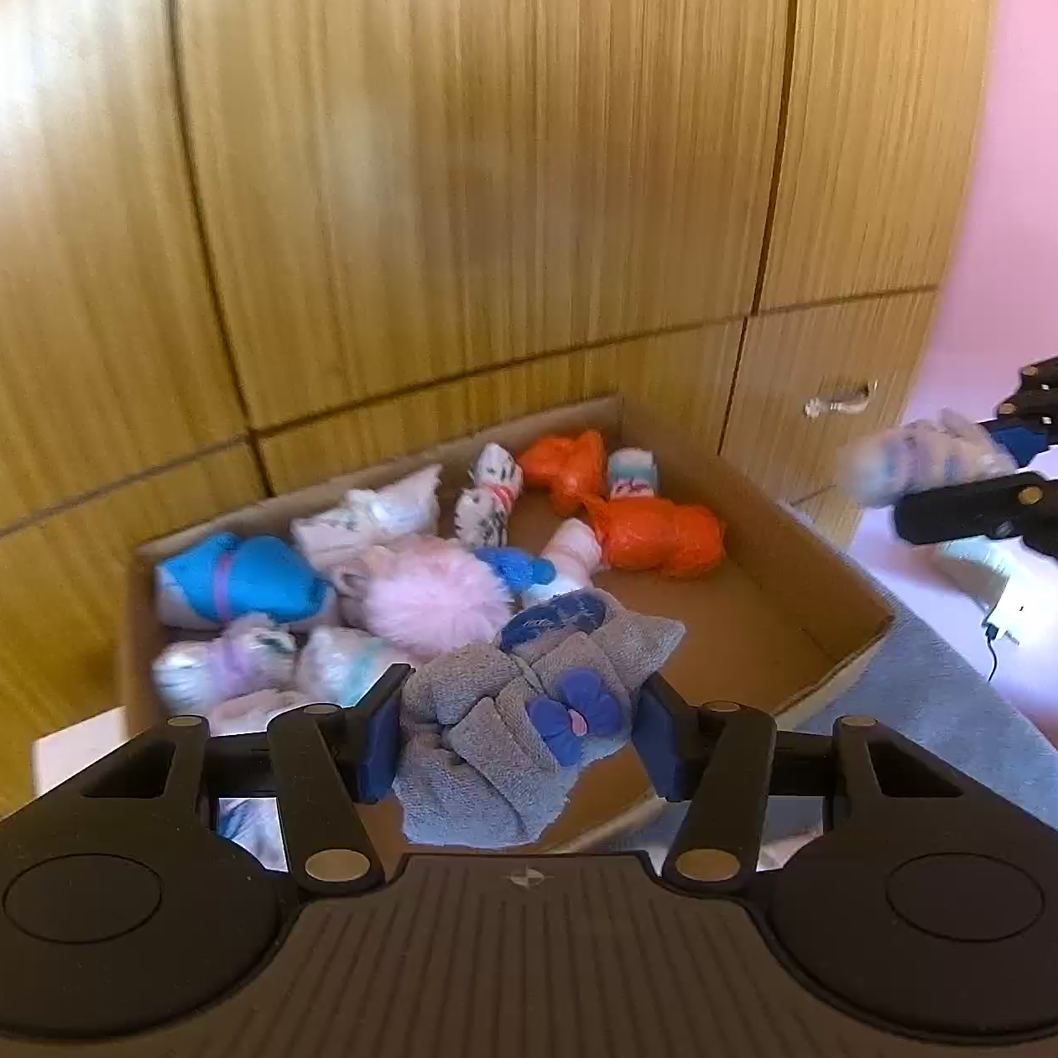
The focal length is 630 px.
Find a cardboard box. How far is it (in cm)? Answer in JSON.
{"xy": [786, 624], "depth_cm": 30.8}
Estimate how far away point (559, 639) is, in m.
0.130
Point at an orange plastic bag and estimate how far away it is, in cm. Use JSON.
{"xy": [562, 465], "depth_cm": 35.8}
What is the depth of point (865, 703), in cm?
27.3
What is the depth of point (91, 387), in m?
0.225
